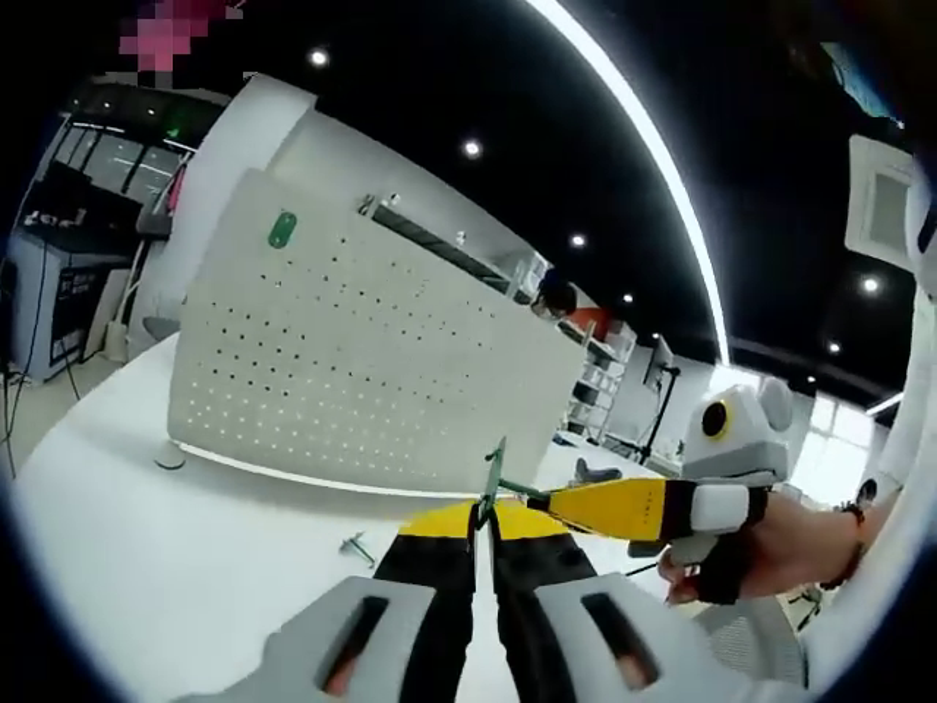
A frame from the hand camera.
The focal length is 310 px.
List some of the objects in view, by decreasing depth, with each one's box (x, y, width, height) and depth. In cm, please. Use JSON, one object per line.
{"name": "white shelving unit", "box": [558, 321, 77, 121], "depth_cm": 452.4}
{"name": "black computer monitor", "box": [643, 335, 30, 58], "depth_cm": 197.9}
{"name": "white pegboard", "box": [168, 170, 415, 322], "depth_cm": 35.8}
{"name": "green oval tag", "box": [268, 211, 29, 38], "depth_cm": 29.6}

